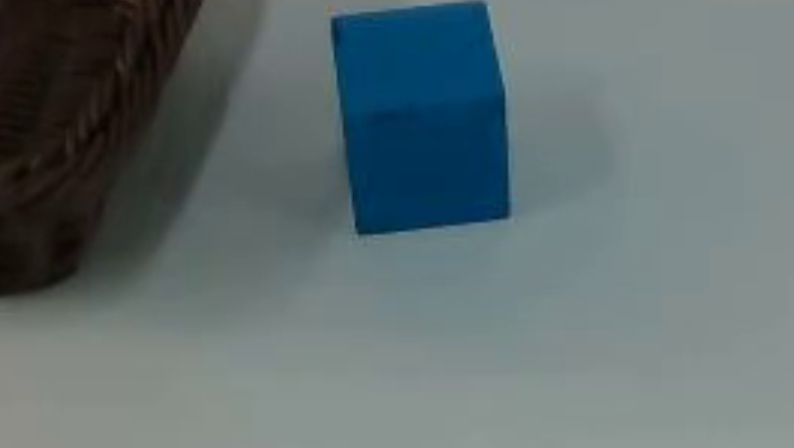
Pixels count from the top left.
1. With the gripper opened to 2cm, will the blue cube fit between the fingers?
nope
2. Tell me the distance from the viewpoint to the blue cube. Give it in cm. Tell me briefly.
It's roughly 55.4cm from the lens.
